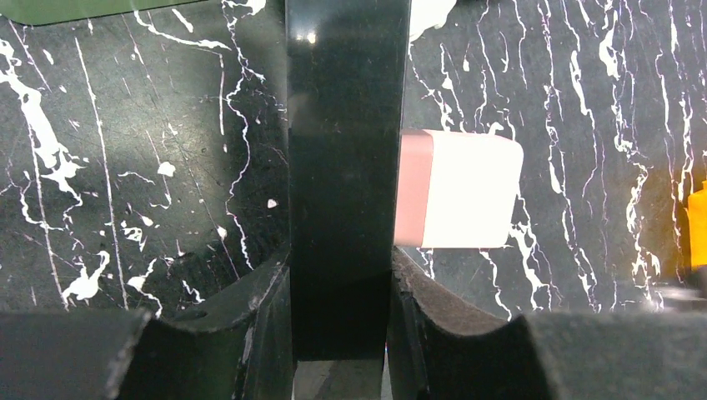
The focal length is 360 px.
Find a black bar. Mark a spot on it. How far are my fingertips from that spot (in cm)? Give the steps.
Where the fingertips would meet: at (341, 246), depth ~ 14.9 cm
Black bar: at (347, 35), depth ~ 8.9 cm
Forward = object depth - fingertip depth = 8.9 - 14.9 = -6.0 cm
Right of the fingertips ~ 0.2 cm
Down from the fingertips ~ -5.9 cm
Total distance = sqrt(forward**2 + right**2 + down**2) = sqrt((-6.0)**2 + 0.2**2 + (-5.9)**2) = 8.4 cm
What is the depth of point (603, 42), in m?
0.31
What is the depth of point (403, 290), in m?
0.09
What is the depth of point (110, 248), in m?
0.15
